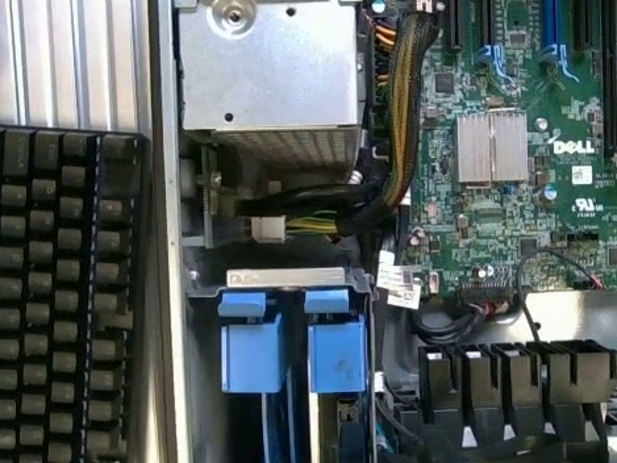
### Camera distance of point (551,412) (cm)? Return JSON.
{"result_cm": 25.2}

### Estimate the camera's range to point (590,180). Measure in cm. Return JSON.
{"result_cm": 32.2}

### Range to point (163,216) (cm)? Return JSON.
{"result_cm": 18.9}

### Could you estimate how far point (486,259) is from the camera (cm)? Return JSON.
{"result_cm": 32.8}

